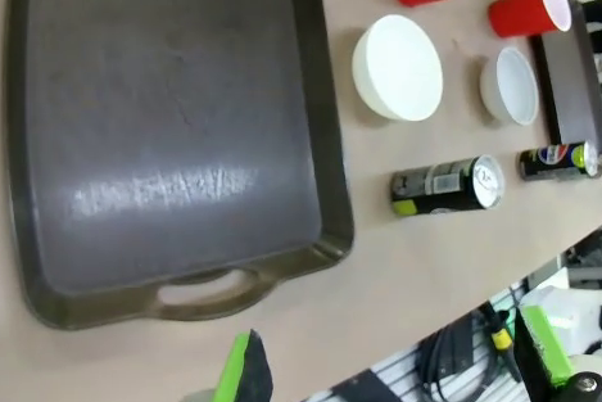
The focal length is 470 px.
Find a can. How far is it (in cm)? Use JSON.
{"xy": [469, 183], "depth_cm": 41.9}
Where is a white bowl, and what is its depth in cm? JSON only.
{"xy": [510, 89], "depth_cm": 64.0}
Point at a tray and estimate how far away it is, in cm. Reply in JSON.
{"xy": [176, 150], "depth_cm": 35.0}
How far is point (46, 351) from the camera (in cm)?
25.3
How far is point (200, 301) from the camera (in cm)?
34.6
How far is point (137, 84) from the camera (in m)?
0.33
